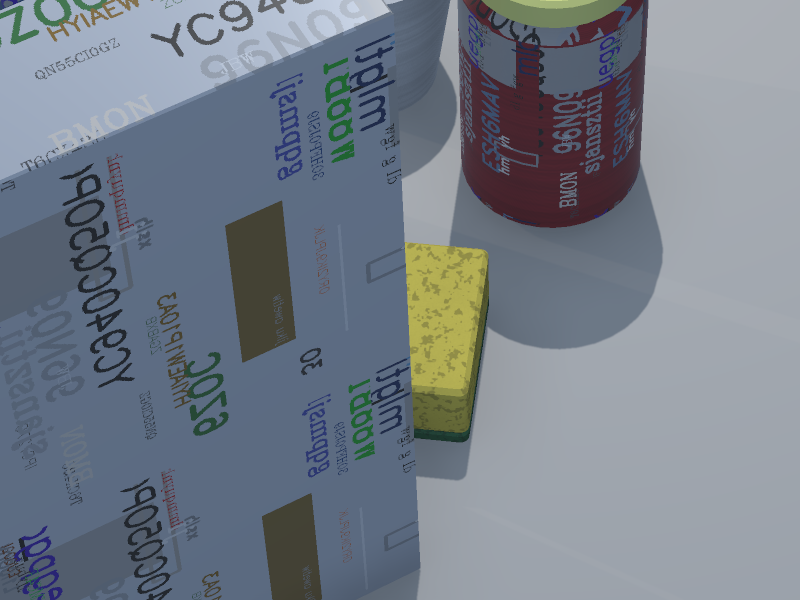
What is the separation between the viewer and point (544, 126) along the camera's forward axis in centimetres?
120.2

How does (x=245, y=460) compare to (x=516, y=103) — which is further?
(x=516, y=103)

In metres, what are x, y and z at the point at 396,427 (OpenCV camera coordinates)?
(-0.001, 0.045, 1.083)

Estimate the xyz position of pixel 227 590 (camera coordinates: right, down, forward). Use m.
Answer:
(-0.062, 0.105, 1.107)

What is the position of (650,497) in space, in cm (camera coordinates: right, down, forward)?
(9.7, 7.6, 118.4)

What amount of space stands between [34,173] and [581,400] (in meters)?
0.383

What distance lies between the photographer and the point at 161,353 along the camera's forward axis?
0.977m

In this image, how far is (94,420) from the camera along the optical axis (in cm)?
98.6

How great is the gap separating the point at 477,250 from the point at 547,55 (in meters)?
0.090

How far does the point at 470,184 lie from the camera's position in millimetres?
1266

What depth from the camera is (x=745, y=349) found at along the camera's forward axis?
4.013 feet

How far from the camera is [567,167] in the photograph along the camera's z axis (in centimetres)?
122.3

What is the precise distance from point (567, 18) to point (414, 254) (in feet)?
0.394

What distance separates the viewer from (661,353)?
1223 mm

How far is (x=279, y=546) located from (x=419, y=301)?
0.140 m

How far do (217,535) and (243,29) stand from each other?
0.236 meters

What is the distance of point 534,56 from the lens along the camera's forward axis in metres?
1.168

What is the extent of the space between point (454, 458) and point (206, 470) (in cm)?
17.9

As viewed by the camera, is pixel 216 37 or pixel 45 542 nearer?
pixel 216 37

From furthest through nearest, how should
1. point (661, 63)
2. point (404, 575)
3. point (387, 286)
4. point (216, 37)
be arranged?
point (661, 63)
point (404, 575)
point (387, 286)
point (216, 37)

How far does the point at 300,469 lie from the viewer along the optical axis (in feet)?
3.514

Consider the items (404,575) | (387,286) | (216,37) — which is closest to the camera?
(216,37)
